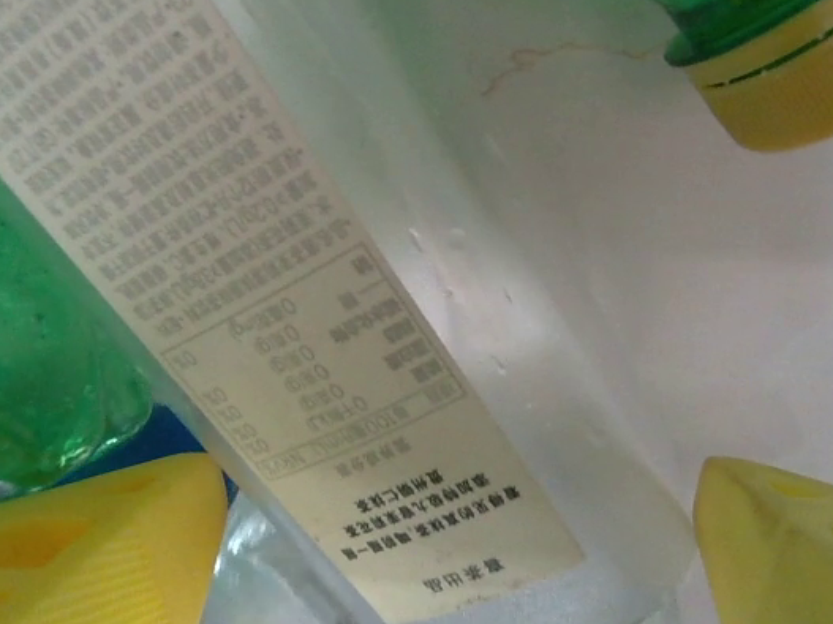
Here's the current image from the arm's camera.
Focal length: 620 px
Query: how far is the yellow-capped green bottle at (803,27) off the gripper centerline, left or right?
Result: It's 3.9 cm right.
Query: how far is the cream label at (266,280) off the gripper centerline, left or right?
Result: It's 2.2 cm left.
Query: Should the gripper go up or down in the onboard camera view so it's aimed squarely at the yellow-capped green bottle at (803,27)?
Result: In the picture, up.
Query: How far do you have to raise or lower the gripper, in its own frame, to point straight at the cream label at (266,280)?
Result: Nudge it 3.9 cm up.
